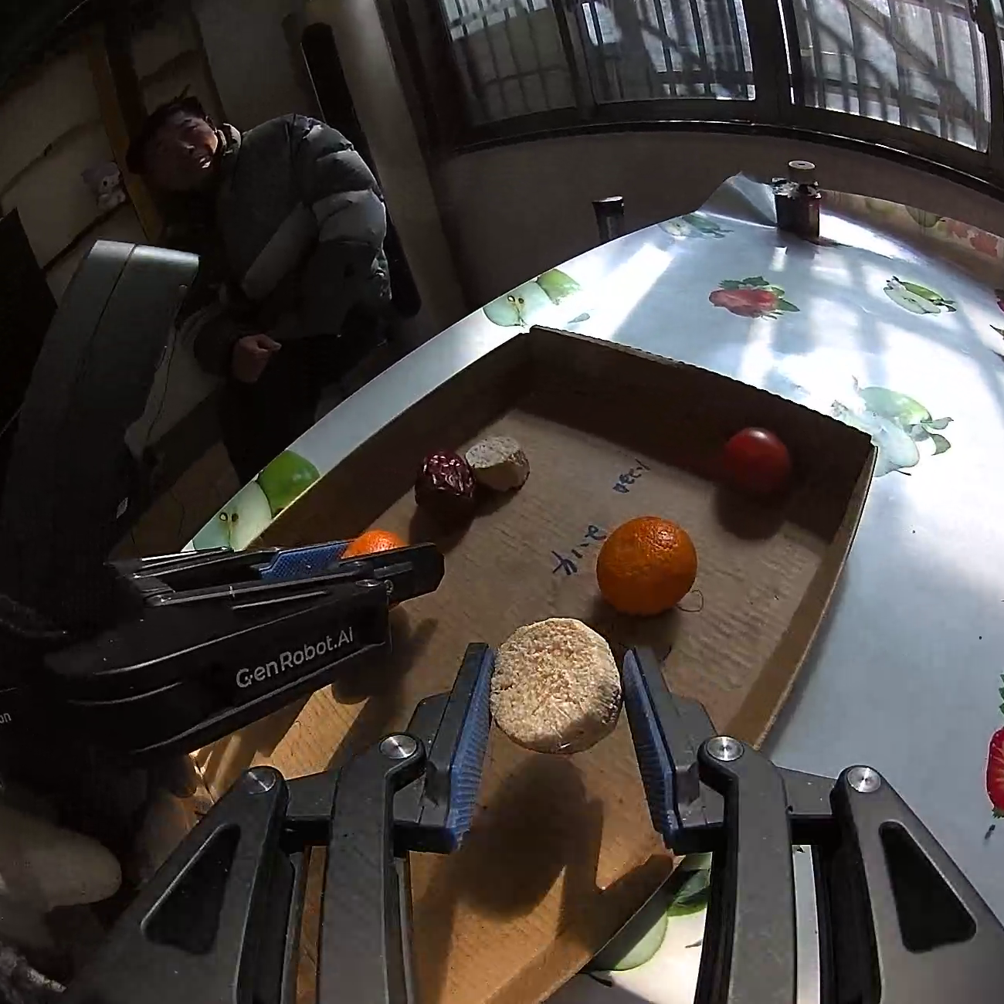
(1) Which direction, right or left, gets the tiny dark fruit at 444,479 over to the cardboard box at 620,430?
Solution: right
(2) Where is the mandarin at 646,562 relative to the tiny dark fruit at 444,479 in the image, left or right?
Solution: right
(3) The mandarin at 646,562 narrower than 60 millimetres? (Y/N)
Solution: Y
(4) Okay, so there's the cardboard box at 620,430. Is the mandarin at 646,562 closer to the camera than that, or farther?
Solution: closer
